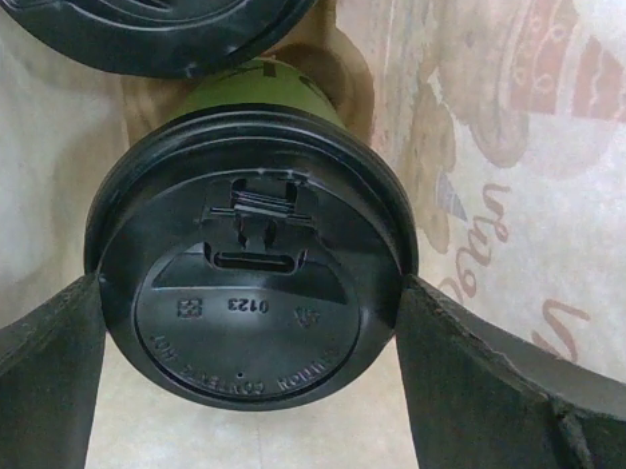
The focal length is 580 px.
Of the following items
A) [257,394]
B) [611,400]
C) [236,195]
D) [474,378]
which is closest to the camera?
[611,400]

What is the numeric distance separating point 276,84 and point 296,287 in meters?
0.063

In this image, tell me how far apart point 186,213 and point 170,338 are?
3.5cm

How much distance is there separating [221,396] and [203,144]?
0.067 m

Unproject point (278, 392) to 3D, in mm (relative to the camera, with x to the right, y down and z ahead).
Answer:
(-9, 42, 153)

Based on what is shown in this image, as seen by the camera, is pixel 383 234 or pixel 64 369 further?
pixel 383 234

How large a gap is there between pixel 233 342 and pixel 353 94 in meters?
0.103

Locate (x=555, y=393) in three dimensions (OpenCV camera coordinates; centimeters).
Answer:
(3.1, 2.0, 7.8)

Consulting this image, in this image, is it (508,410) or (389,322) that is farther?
(389,322)

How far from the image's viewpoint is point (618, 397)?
0.076 m

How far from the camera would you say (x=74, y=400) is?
11.1 centimetres

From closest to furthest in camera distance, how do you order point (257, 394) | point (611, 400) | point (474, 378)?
point (611, 400), point (474, 378), point (257, 394)

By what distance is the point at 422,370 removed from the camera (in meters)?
0.125

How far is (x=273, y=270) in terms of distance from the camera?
0.139 m

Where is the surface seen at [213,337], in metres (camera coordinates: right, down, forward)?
(-0.026, 0.026, 0.146)

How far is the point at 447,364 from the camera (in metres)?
0.110

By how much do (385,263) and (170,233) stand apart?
5.1 centimetres

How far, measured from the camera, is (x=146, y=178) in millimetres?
132

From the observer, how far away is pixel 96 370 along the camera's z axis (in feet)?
0.423

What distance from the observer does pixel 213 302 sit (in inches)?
5.59

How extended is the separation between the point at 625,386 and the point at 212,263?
8.7 cm

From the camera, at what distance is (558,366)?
0.091 meters

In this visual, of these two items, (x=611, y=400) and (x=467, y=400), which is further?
(x=467, y=400)
